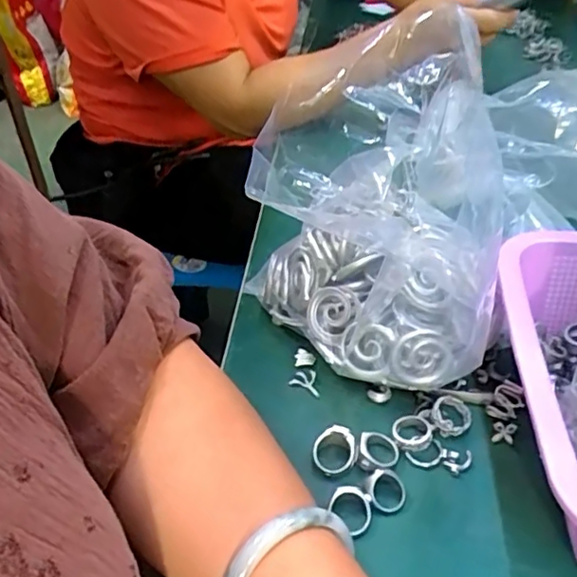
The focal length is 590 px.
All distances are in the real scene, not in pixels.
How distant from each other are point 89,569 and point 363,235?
0.852ft

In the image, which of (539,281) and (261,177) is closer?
(261,177)

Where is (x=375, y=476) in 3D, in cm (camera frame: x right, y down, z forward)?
(4.8, 10.5, 32.9)

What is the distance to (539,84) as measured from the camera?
550mm

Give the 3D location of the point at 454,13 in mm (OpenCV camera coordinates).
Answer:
(180, -299, 643)

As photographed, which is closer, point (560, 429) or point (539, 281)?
point (560, 429)

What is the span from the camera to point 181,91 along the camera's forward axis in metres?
0.690

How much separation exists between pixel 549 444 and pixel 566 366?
0.144m

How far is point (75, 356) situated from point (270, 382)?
170 mm

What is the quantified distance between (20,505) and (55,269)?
8.8 cm

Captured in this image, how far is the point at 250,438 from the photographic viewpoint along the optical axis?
11.57 inches

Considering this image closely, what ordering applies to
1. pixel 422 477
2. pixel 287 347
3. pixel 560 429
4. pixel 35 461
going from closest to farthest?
1. pixel 35 461
2. pixel 560 429
3. pixel 422 477
4. pixel 287 347

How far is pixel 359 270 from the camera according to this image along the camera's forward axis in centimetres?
39.1

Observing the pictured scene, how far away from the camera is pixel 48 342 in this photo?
0.238m

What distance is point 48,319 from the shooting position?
23.5 cm

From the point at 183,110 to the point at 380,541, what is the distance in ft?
2.053

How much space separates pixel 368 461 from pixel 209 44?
1.630ft

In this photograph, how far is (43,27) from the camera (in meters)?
2.537

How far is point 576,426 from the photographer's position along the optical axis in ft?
0.968

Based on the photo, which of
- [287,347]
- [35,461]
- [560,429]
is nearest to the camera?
[35,461]

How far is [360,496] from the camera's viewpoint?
32.0 centimetres

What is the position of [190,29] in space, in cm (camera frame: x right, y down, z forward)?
(-10.6, -27.9, 63.8)

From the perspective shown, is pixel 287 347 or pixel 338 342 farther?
pixel 287 347
